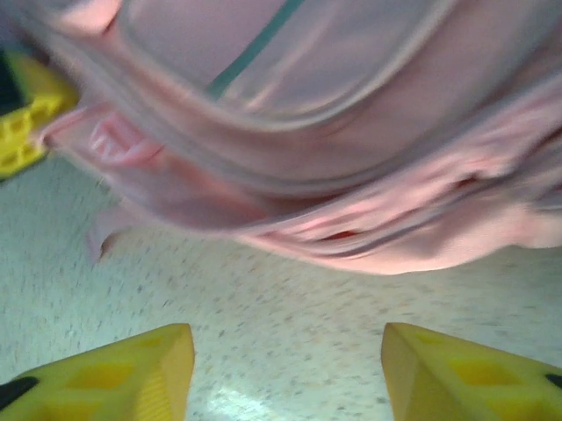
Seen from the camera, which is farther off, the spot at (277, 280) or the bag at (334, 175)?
The spot at (277, 280).

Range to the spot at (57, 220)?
0.287 metres.

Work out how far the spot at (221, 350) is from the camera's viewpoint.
0.223 metres.

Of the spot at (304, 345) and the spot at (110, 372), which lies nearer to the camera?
The spot at (110, 372).

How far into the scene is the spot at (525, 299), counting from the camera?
0.177 metres.

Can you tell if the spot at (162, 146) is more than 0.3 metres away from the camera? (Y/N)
N.

